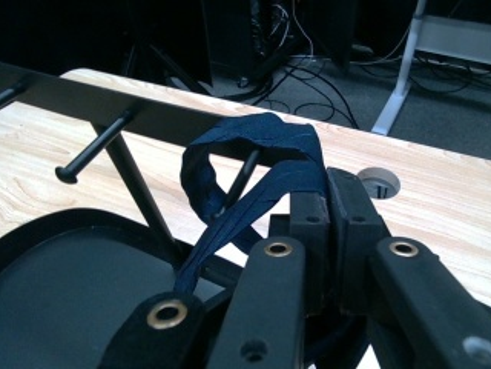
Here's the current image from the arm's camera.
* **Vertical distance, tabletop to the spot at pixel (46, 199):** 0 mm
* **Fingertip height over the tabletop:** 182 mm
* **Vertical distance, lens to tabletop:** 269 mm
